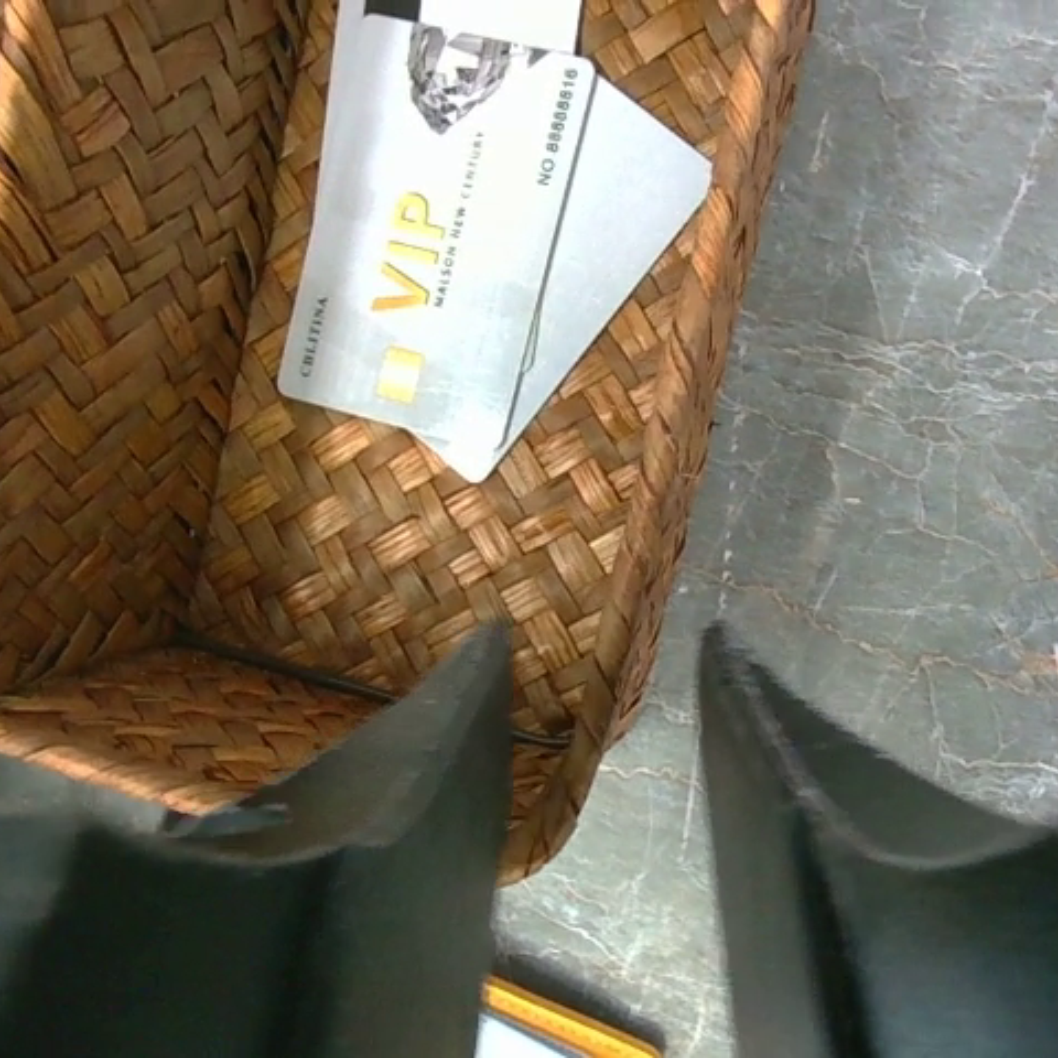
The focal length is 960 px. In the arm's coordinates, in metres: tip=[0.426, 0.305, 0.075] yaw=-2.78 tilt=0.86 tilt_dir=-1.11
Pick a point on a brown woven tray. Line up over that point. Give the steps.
Brown woven tray: at (195, 538)
Where the gripper would land: (604, 639)
Offset right in the image ≈ -0.101 m
Offset up in the image ≈ 0.014 m
Image right, in the arm's axes = (cos(yaw), sin(yaw)) = (cos(-2.78), sin(-2.78)) = (-0.935, -0.354)
Image up, in the arm's axes = (-sin(yaw), cos(yaw)) = (0.354, -0.935)
Move = offset right × image right + offset up × image up = -0.101 × (-0.935, -0.354) + 0.014 × (0.354, -0.935) = (0.099, 0.023) m
Target = tip + move = (0.426, 0.305) + (0.099, 0.023) = (0.525, 0.328) m
Distance to move = √(0.099² + 0.023²) = 0.102 m
Lined up before moving (within 0.02 m)? 0.102 ≥ 0.02, so no
